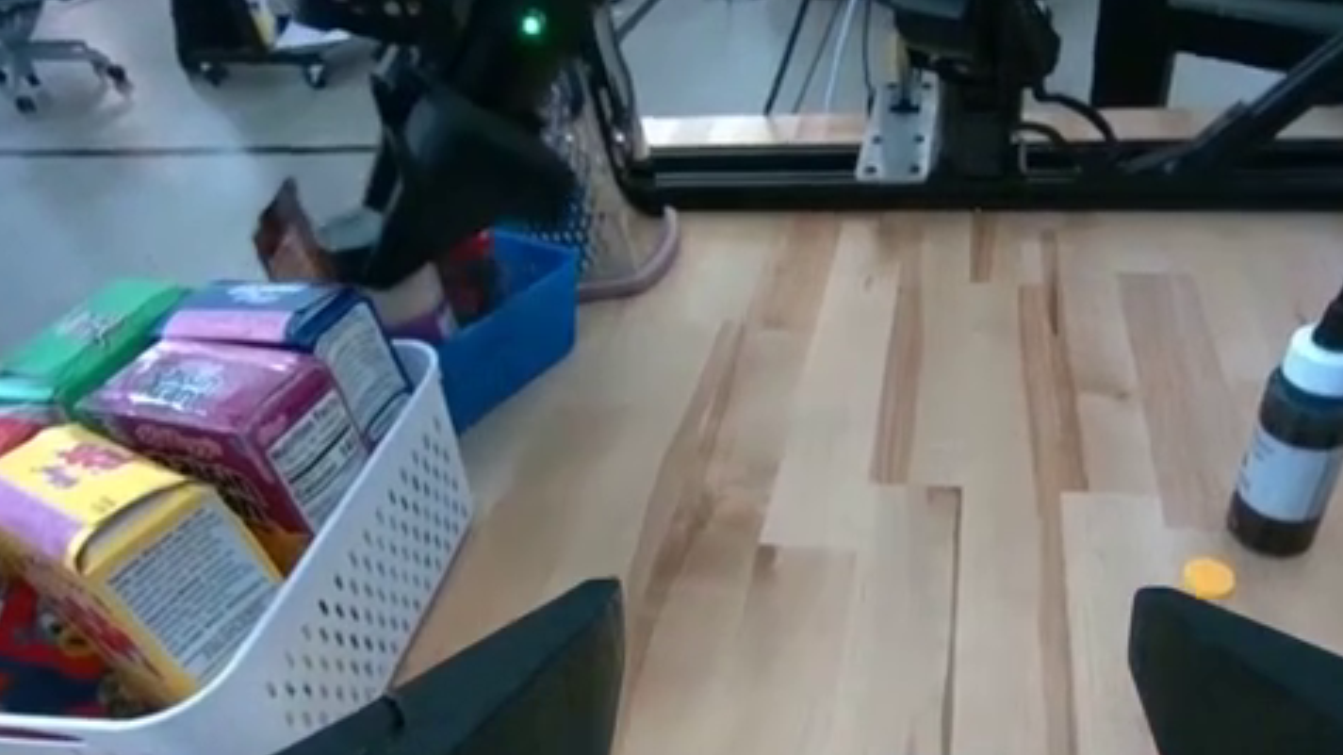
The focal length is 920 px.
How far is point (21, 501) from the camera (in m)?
0.25
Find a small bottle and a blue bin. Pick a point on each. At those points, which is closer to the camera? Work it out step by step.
Small bottle: at (1313, 405), depth ~ 33.2 cm
Blue bin: at (501, 352), depth ~ 48.6 cm
Depths: 33.2 < 48.6
Answer: small bottle
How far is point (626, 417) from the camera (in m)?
0.48
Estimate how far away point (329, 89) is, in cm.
354.3
